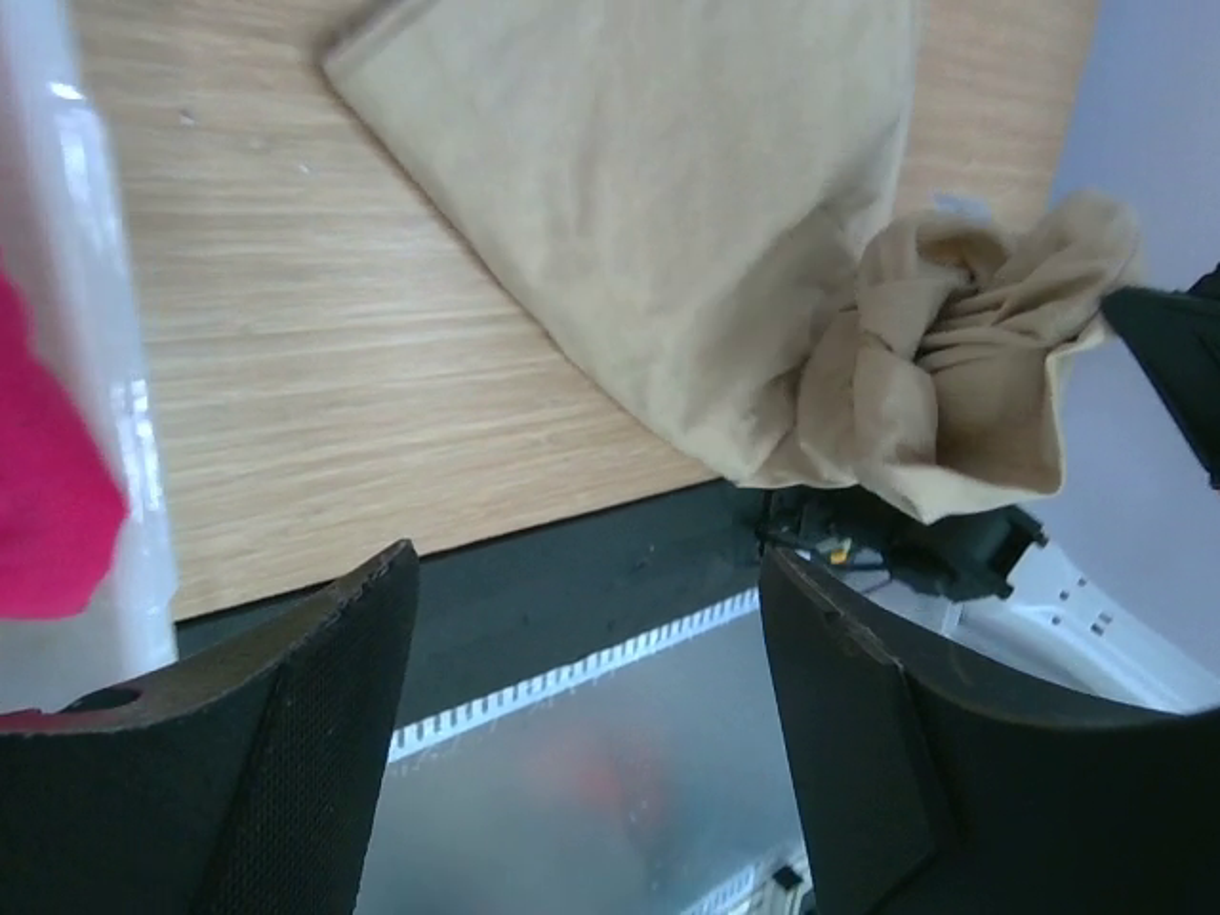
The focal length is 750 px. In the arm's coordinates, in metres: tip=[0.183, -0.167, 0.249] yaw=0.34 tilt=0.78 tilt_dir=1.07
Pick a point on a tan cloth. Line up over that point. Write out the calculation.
Tan cloth: at (668, 172)
Going straight down, the gripper lands at: (275, 338)
Error right in the picture ≈ 0.196 m
Error up in the picture ≈ 0.065 m
Picture right, in the arm's axes = (cos(yaw), sin(yaw)) = (cos(0.34), sin(0.34)) = (0.943, 0.333)
Picture up, in the arm's axes = (-sin(yaw), cos(yaw)) = (-0.333, 0.943)
Move = error right · picture right + error up · picture up = 0.196 · (0.943, 0.333) + 0.065 · (-0.333, 0.943) = (0.163, 0.127) m
Goal = tip + move = (0.183, -0.167) + (0.163, 0.127) = (0.346, -0.040) m
Distance to move = √(0.163² + 0.127²) = 0.207 m
Lined up before moving (within 0.02 m)? 0.207 ≥ 0.02, so no
